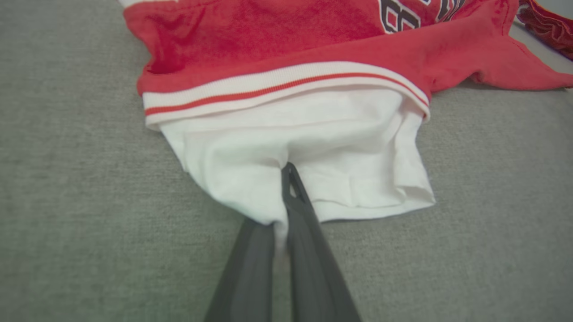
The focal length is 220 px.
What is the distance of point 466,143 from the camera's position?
14.8 centimetres

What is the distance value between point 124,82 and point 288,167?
0.100 meters

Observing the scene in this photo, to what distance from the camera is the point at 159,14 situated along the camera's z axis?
0.100 meters

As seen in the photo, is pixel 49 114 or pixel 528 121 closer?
pixel 49 114

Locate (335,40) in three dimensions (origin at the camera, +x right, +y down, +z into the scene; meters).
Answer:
(0.031, -0.072, 0.139)

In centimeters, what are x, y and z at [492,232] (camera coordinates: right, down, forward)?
(12.1, 4.7, 12.2)

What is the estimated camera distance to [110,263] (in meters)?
0.081

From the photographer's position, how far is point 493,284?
11.0 centimetres

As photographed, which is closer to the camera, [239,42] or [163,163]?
[163,163]

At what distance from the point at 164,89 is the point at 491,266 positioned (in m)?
0.193

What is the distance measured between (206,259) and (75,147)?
7.8 cm

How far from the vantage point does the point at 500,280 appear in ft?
0.365

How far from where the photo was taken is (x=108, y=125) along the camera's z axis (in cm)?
10.3

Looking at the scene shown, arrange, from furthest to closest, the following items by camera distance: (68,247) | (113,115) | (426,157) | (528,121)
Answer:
(528,121)
(426,157)
(113,115)
(68,247)

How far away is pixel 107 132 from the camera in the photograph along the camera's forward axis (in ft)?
0.332

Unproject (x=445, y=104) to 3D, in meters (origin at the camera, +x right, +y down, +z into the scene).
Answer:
(0.120, -0.036, 0.162)

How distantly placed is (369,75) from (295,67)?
0.040 m

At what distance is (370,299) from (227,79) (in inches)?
4.82

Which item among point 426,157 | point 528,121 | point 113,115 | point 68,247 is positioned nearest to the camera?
point 68,247

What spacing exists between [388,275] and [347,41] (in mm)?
137

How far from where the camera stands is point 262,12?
4.78 inches

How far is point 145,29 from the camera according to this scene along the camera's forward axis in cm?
9.9
